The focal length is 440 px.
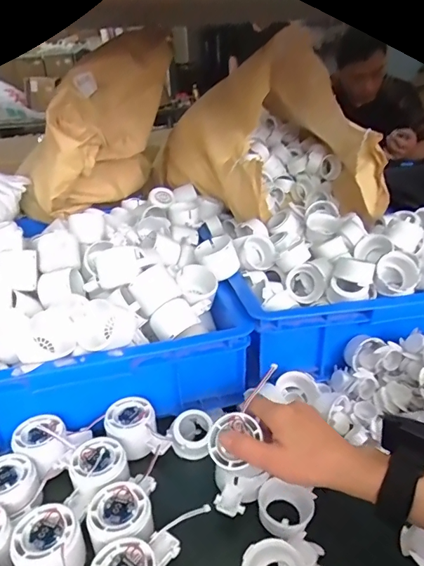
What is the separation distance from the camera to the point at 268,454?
39.2cm

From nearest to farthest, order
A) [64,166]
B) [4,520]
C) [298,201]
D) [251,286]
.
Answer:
[4,520]
[251,286]
[64,166]
[298,201]

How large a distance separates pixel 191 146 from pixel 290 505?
0.675 metres

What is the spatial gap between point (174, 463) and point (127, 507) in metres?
0.108

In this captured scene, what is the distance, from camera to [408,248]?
67.9 centimetres

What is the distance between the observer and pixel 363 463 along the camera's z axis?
36.6cm

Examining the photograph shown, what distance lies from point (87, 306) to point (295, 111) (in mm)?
646

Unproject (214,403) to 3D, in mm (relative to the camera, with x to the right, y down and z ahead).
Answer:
(3, 157, 569)

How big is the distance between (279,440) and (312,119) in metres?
0.696

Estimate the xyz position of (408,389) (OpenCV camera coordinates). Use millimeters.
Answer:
(246, 133, 544)

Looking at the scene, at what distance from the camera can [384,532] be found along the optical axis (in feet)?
1.359

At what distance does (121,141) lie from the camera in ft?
3.046

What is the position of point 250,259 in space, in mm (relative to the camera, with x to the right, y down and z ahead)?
(60, -37, 681)

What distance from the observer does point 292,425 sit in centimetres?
40.2

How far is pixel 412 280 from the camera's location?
578mm

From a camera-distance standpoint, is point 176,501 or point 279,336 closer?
point 176,501

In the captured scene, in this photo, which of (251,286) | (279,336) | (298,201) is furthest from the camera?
(298,201)

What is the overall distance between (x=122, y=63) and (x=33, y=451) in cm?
71.7

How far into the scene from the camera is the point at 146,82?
0.884 m

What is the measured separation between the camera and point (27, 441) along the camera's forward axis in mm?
488

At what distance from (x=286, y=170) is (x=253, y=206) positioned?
28.0cm

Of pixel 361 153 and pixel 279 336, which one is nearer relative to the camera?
pixel 279 336

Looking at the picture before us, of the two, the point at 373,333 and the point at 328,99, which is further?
the point at 328,99
